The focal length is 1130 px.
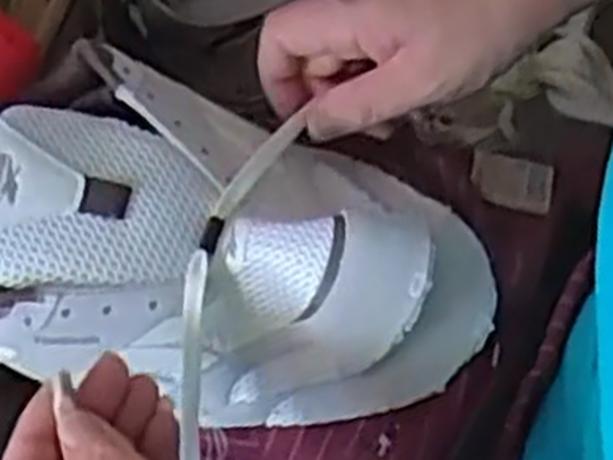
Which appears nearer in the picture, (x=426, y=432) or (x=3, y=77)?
(x=426, y=432)

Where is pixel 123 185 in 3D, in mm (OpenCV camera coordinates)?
(-75, -18, 464)

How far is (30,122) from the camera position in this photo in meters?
0.47

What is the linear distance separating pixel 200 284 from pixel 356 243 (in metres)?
0.07

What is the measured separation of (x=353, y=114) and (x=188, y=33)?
12.20 inches

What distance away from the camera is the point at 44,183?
1.507ft

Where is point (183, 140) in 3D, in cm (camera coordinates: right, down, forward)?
(-5.2, -3.8, 47.8)

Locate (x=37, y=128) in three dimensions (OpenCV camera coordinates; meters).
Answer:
(-0.112, -0.042, 0.473)

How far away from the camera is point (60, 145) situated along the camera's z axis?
0.47m

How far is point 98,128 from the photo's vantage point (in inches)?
18.82

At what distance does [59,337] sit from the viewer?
1.517 feet

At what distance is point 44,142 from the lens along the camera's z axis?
470mm

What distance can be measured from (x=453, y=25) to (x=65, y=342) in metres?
0.21

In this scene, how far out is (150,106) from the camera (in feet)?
1.58

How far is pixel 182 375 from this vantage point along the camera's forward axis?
48.1cm

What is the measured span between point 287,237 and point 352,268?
0.099 feet

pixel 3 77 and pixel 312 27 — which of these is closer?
pixel 312 27

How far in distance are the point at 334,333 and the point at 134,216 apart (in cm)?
9.4

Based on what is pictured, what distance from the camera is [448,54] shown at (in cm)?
47.4

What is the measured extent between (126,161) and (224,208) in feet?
0.15
